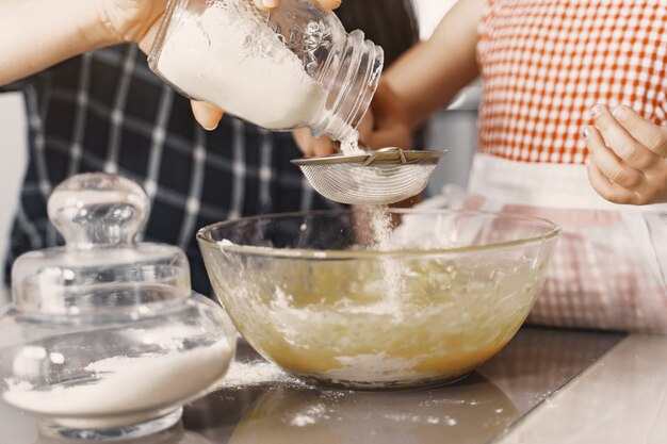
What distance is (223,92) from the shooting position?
0.65m

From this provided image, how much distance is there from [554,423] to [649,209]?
344 mm

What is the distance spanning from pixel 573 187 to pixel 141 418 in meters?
0.52

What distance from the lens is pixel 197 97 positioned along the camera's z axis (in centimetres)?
67

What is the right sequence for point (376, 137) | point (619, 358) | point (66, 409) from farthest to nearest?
point (376, 137) → point (619, 358) → point (66, 409)

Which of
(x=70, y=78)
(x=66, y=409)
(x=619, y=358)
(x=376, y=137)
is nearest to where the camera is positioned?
(x=66, y=409)

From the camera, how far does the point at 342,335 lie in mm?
618

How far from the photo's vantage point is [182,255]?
684 millimetres

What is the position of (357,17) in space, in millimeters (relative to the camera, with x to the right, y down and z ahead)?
(41, -353, 1444)

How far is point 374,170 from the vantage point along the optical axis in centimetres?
70

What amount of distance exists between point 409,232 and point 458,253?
9.4 inches

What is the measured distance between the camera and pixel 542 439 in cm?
55

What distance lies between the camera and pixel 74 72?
56.1 inches

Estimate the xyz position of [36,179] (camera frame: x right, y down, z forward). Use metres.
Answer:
(-0.52, -0.07, 1.46)

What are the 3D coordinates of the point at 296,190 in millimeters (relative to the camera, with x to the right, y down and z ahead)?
(-65, -57, 1481)

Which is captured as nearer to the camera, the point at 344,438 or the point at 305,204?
the point at 344,438

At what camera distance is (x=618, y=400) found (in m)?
0.62

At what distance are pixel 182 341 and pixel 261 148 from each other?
3.02 ft

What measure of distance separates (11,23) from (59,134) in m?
0.58

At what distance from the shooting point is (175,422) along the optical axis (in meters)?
0.59

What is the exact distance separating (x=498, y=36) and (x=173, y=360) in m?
0.61

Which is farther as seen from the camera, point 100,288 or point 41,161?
point 41,161

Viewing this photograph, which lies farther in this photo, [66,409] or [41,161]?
[41,161]
